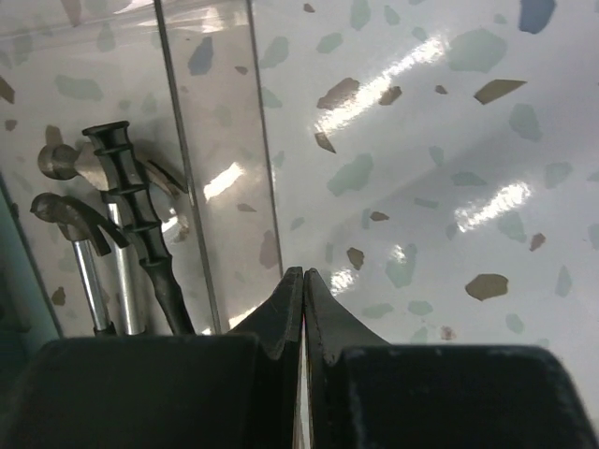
Can you tell how far the spot at pixel (37,106) is from the camera in mm? Tell me briefly.
214 millimeters.

How much distance separates the camera from the spot at pixel (398,210) in mm? Tell me briefly.
About 178 millimeters.

what is distance of the spot at pixel (244,164) to the camera
(Unit: mm) Tell me briefly.
Around 192 millimeters.

Who is nearer to the camera, the spot at pixel (489,50) or the spot at pixel (90,213)? Tell me briefly.
Looks like the spot at pixel (489,50).

What's the length of the vector from the spot at pixel (398,210) to the spot at pixel (300,300) in mm? Tell me briefly.
~89 millimeters

How far away from the viewer does the spot at pixel (107,166) sit in mm? Tell me briefly.
Somewhere near 181 millimeters.

Depth estimate for the spot at pixel (300,300), please. (Unit: mm) Tell me briefly.
I'd estimate 107 millimeters.

